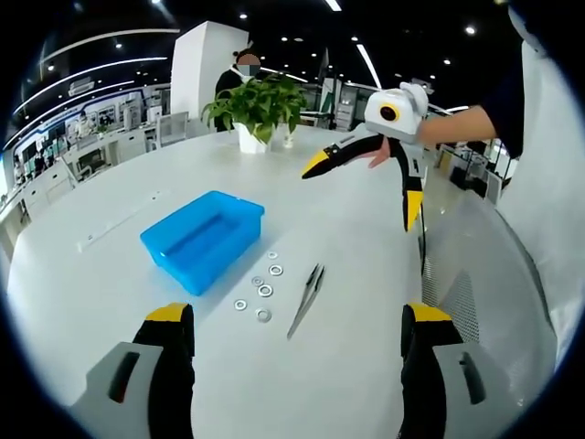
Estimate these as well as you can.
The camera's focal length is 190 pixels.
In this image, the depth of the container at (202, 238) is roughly 29.5 centimetres.
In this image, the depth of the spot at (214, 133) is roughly 111.6 centimetres.
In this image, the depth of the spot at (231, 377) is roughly 13.4 centimetres.
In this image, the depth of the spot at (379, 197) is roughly 50.7 centimetres.
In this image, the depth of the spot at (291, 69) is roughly 412.5 centimetres.
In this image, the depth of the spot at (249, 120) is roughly 57.6 centimetres.
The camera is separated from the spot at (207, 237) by 29.8 centimetres.
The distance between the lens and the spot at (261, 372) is 14.4 centimetres.
